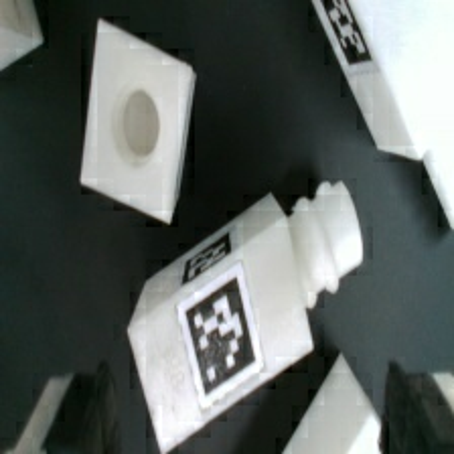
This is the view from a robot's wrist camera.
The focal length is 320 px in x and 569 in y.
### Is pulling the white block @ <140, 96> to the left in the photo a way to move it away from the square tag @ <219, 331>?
yes

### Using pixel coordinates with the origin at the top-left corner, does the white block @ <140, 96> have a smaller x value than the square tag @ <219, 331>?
yes

